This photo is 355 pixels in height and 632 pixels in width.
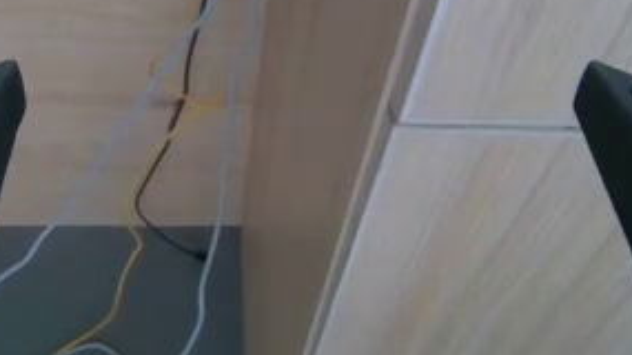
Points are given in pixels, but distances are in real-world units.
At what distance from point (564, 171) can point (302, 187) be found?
23.0 cm

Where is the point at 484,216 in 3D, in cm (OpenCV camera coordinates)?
(10.1, 2.3, 46.2)

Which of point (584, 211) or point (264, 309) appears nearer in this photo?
point (584, 211)

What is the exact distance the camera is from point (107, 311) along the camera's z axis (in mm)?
1078

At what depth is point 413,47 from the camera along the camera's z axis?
0.361 metres

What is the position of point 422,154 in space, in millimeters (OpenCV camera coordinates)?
(58, -13, 414)

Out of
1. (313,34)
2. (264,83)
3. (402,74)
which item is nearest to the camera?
(402,74)

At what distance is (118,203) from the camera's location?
3.682 feet

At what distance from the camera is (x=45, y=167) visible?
3.427ft

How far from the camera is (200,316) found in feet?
3.597

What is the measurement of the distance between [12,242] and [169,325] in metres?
0.284

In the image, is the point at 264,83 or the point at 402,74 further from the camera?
the point at 264,83

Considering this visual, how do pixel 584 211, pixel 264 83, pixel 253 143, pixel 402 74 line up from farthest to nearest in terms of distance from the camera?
pixel 253 143, pixel 264 83, pixel 584 211, pixel 402 74

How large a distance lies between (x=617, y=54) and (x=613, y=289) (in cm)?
23.3

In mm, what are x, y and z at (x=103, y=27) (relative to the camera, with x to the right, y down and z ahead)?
(-257, -179, 848)

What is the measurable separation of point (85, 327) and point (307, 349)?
23.12 inches

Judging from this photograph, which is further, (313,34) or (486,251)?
(313,34)

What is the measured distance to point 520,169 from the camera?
0.433 metres

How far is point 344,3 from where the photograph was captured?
460 mm

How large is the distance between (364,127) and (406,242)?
90 mm

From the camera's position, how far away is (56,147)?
3.317ft

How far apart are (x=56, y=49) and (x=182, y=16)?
167 mm

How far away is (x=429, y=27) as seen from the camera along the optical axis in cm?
34.5
